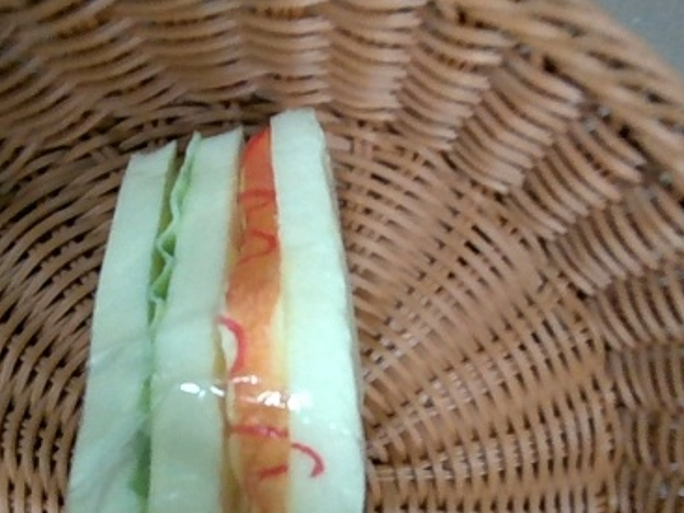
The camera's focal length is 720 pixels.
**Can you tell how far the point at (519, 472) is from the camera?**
Looks like 20.2 cm.

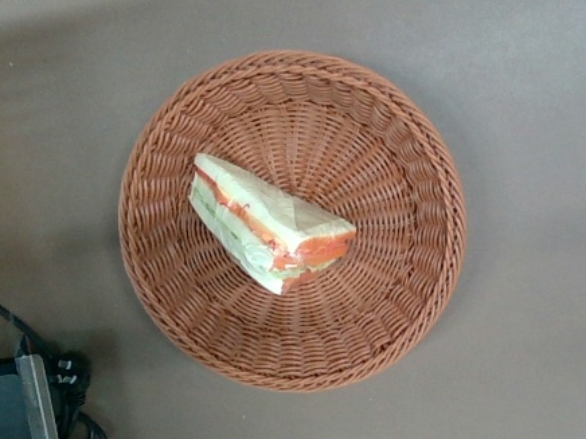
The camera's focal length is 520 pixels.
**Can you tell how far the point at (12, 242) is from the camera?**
Looks like 52.6 cm.

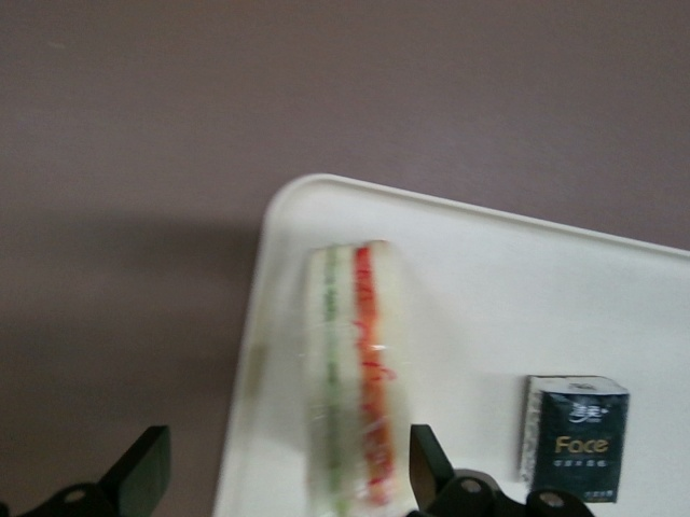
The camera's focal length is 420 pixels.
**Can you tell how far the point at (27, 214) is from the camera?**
Looks like 26.2 cm.

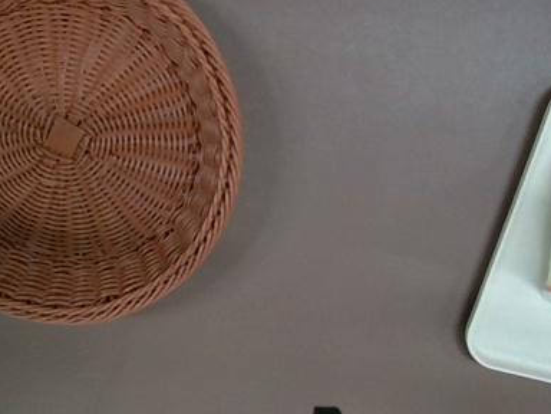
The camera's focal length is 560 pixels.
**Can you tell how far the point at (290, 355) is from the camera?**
Looks like 52.0 cm.

